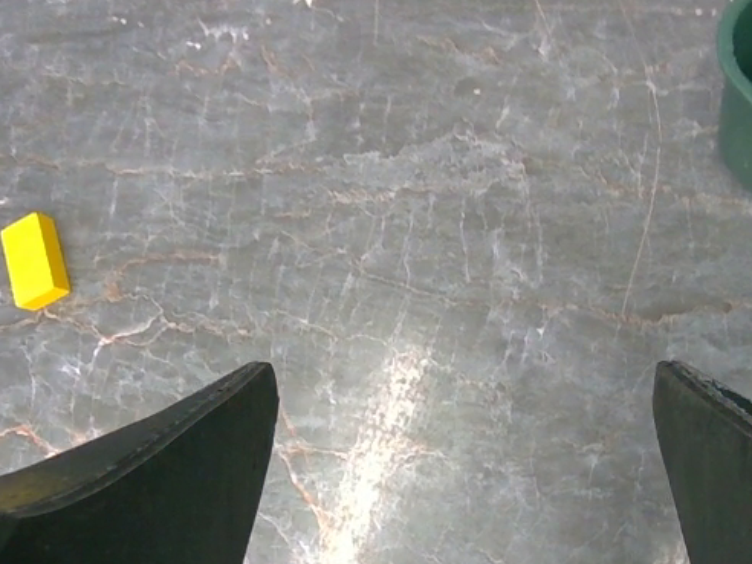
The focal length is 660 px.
If the yellow block at (29, 239) were knocked straight sideways toward the farther of the photo's left and right edges, which edge would it head for, right or left?
A. left
B. right

B. right

Seen through the back of a slide of this image, which side holds the yellow block at (29, 239), left or right?
A. left
B. right

B. right

